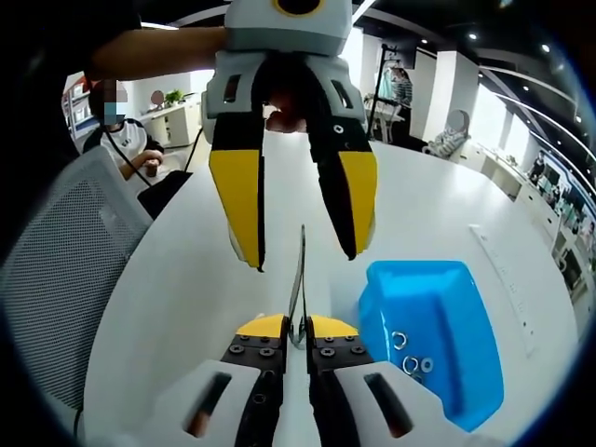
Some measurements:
Camera distance of pixel (364, 260)?
A. 221 mm B. 437 mm
A. 221 mm

Give me the depth of pixel (248, 332).
A. 120 mm B. 59 mm C. 171 mm D. 84 mm
D. 84 mm

Does pixel (398, 320) lie beyond 300 mm of the camera?
A. Yes B. No
B. No

Estimate how far from the lens pixel (187, 255) is.
A. 94 mm B. 307 mm C. 207 mm D. 139 mm
C. 207 mm

Pixel (208, 223) — depth?
A. 54 mm B. 117 mm C. 252 mm
C. 252 mm

